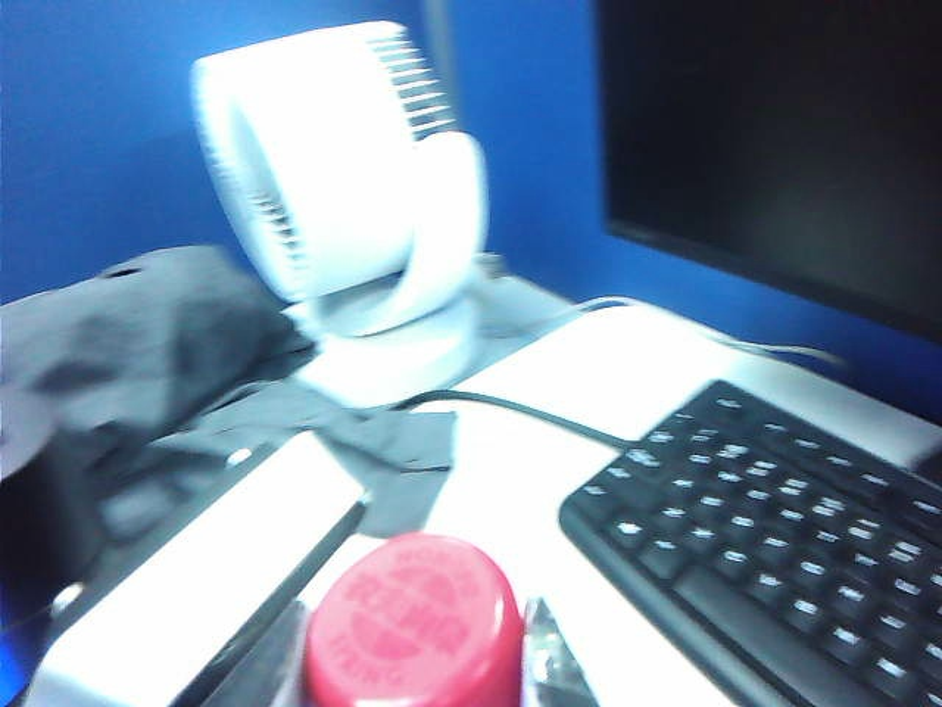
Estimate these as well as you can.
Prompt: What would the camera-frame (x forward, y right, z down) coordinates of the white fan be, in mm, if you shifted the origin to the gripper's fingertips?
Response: 371, -77, -147

